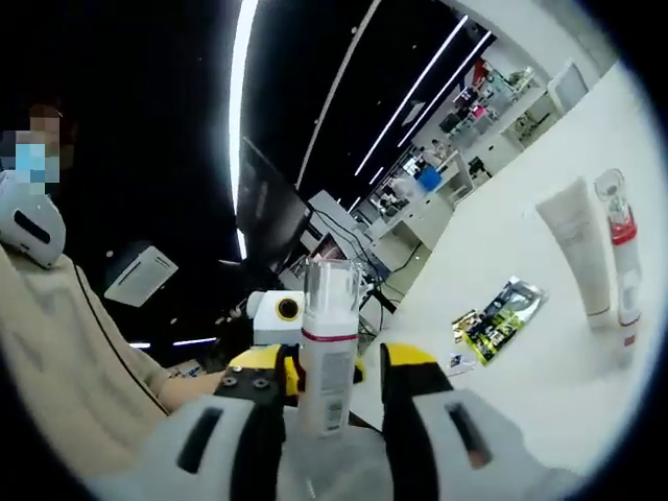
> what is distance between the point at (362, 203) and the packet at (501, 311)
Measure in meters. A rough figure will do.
5.28 meters.
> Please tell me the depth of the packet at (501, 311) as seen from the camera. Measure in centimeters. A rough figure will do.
30 centimeters.
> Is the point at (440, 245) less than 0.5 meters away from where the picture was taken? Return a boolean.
False
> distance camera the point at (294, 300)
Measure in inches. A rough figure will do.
9 inches.
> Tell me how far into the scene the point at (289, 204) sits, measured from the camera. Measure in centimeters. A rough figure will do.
65 centimeters.
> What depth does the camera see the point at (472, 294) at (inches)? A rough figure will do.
17 inches.
